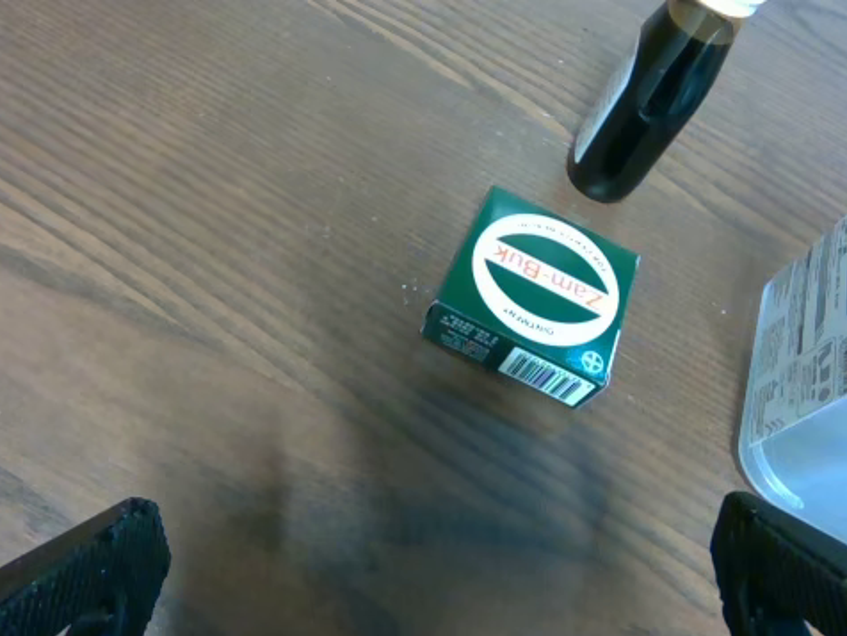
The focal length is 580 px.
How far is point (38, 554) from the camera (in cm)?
7.2
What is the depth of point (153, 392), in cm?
18.2
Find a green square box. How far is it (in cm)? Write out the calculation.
Location: (531, 305)
Edges: (456, 260), (618, 338)
Size in the image = sqrt((618 - 456)^2 + (338 - 260)^2) = 180 px
Physical size ≈ 6.3 cm
Depth = focal length * physical size / size in the image = 580 * 6.3 / 180 = 20.3 cm
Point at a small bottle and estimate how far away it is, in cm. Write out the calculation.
Location: (661, 82)
Edges: (622, 66), (695, 111)
Size in the image = sqrt((695 - 622)^2 + (111 - 66)^2) = 86 px
Physical size ≈ 3.3 cm
Depth = focal length * physical size / size in the image = 580 * 3.3 / 86 = 22.3 cm
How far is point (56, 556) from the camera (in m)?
0.071
